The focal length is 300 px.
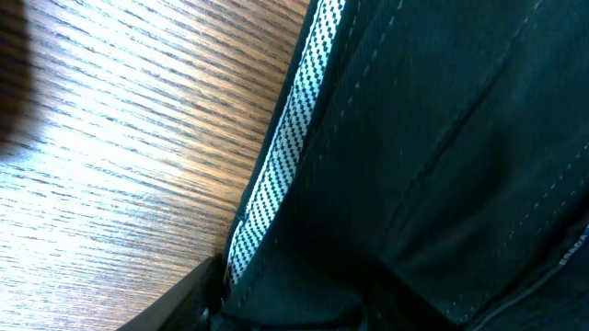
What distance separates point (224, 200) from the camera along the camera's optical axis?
0.295ft

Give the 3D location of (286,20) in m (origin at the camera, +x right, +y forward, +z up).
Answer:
(-0.002, 0.073, 0.036)

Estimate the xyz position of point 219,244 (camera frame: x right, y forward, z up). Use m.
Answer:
(-0.024, 0.096, -0.025)

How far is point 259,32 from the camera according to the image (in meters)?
0.07

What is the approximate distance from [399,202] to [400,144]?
20mm

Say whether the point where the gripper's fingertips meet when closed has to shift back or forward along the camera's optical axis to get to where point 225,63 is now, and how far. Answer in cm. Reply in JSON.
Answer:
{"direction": "back", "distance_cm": 2.0}

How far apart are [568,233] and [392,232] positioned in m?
0.08

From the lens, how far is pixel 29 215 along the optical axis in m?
0.08

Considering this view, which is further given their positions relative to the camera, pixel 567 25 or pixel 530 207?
pixel 530 207

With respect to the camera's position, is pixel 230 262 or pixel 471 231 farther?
pixel 471 231

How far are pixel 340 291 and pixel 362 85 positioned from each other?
0.200 feet

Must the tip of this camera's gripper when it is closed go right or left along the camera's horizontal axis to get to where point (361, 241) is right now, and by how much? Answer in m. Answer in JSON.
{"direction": "right", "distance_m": 0.023}

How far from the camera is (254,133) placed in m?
0.08

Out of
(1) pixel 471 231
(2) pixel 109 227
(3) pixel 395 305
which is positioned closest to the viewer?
(3) pixel 395 305

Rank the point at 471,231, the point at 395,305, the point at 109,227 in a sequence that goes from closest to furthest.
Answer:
1. the point at 395,305
2. the point at 109,227
3. the point at 471,231

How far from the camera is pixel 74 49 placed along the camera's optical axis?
0.224 feet

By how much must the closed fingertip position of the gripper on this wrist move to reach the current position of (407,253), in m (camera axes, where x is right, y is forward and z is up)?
(0.041, 0.010, 0.003)

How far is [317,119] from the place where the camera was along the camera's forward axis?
80 mm

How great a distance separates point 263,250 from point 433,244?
2.47 inches

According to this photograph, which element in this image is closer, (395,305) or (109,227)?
(395,305)

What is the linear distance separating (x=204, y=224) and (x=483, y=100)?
0.09 metres

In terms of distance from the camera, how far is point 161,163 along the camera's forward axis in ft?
0.27

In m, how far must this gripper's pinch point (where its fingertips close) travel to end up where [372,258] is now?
0.03

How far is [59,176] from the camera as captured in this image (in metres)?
0.08

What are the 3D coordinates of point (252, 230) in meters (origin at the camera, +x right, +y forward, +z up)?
(-0.012, 0.086, -0.018)

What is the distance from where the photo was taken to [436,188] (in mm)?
98

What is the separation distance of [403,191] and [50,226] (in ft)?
0.35
